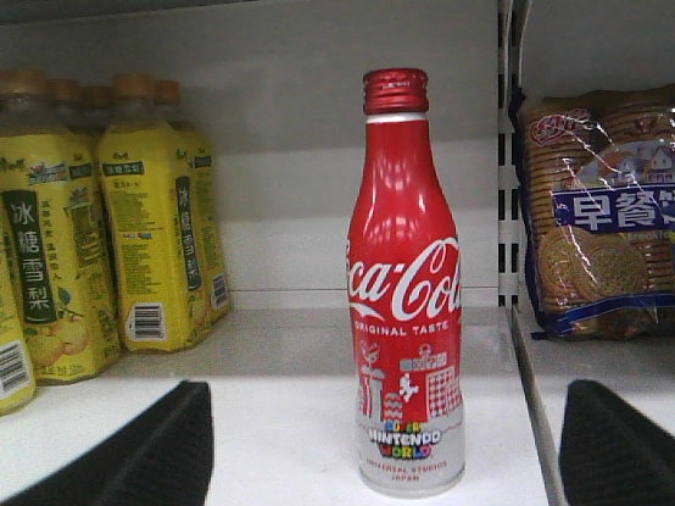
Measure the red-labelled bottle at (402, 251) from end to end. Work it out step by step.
Real span ~ 18.6 cm
Opposite edges: (398, 68), (409, 496)
Span in pixels = sqrt((409 - 398)**2 + (496 - 68)**2) = 428 px
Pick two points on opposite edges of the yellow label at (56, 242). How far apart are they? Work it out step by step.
Real span ~ 16.9 cm
Opposite edges: (40, 135), (77, 380)
Span in pixels = sqrt((77 - 40)**2 + (380 - 135)**2) = 248 px
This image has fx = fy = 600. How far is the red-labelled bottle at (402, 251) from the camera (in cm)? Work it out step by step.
Distance = focal length * real span / span in pixels = 600 * 18.6 / 428 = 26.1 cm
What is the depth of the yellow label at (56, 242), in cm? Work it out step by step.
Distance = focal length * real span / span in pixels = 600 * 16.9 / 248 = 40.9 cm
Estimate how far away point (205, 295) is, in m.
0.524
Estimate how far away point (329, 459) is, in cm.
31.0
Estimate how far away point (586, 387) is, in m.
0.112
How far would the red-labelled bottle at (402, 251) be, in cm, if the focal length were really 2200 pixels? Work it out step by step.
Distance = focal length * real span / span in pixels = 2200 * 18.6 / 428 = 95.6 cm
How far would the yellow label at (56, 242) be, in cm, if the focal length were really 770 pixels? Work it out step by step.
Distance = focal length * real span / span in pixels = 770 * 16.9 / 248 = 52.5 cm
